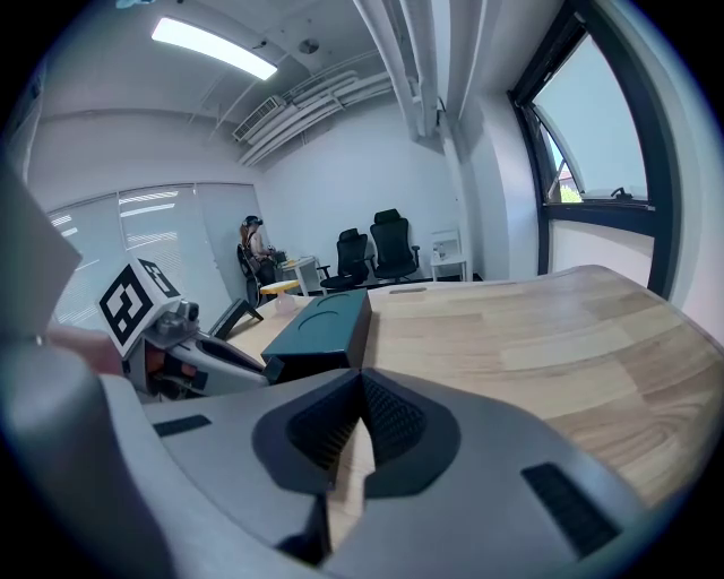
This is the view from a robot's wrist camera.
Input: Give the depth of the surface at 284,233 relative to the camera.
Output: 2958 millimeters, roughly.
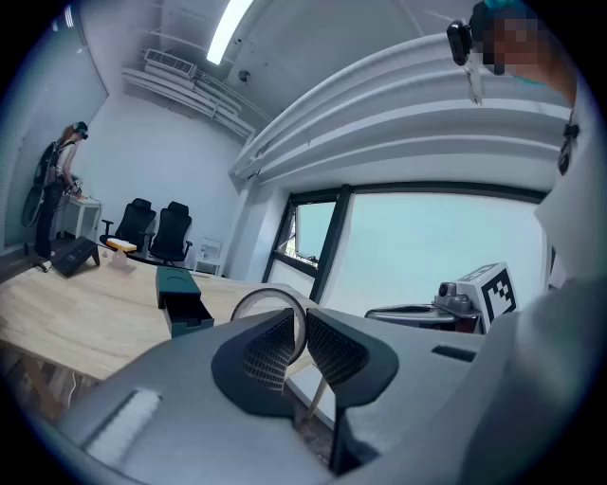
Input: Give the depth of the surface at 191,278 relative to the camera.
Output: 521 millimeters, roughly.
